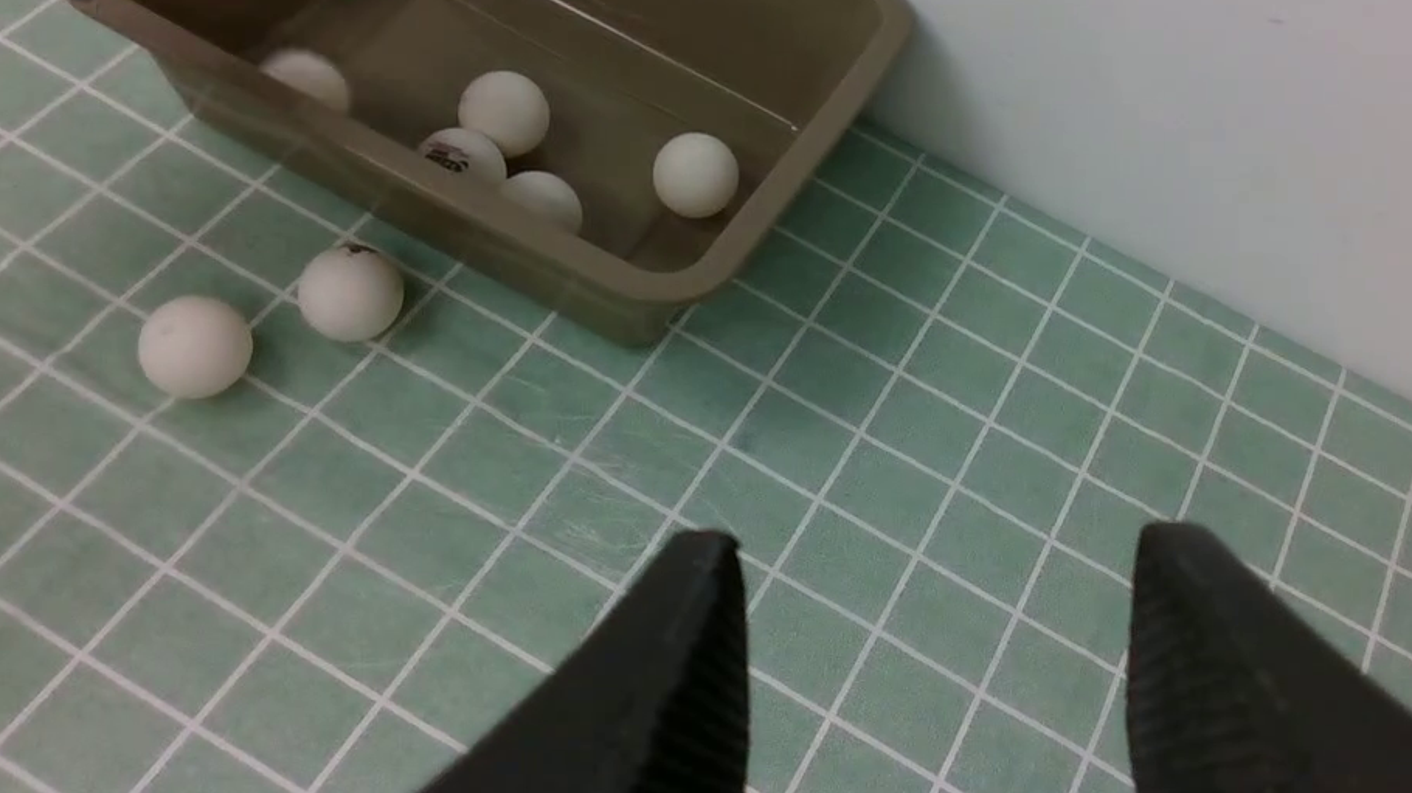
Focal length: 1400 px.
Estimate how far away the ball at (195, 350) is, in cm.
53.0
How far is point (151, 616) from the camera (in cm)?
50.6
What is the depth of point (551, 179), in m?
0.622
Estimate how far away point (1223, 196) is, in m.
0.675
